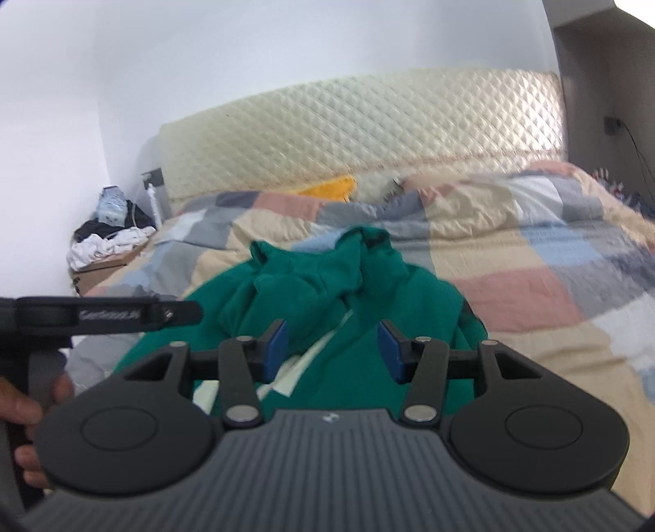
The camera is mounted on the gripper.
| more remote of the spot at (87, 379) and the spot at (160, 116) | The spot at (160, 116) |
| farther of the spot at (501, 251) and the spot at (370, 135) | The spot at (370, 135) |
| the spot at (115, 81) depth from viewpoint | 1147 mm |
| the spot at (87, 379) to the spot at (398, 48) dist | 1459 mm |
